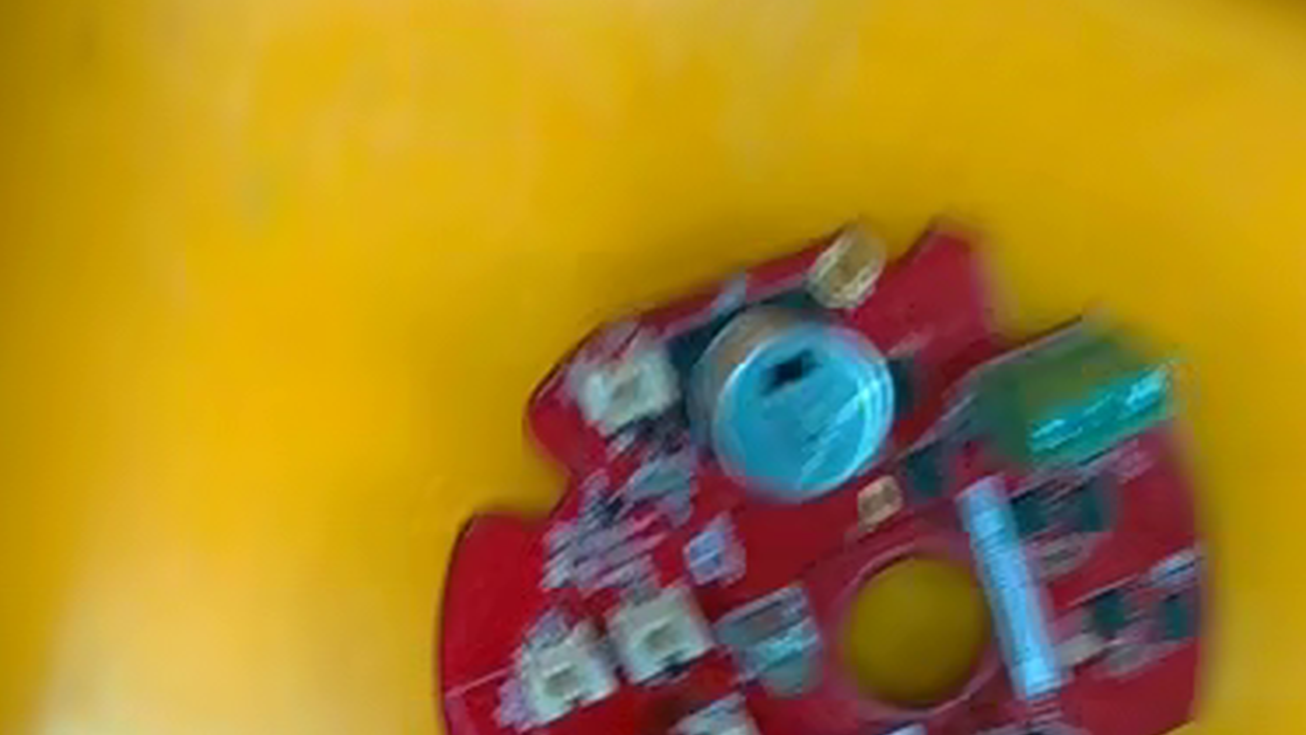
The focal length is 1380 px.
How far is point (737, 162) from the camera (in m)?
0.145
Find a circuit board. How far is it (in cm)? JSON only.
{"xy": [663, 715], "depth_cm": 15.3}
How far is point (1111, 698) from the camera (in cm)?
16.8
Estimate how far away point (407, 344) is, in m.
0.149
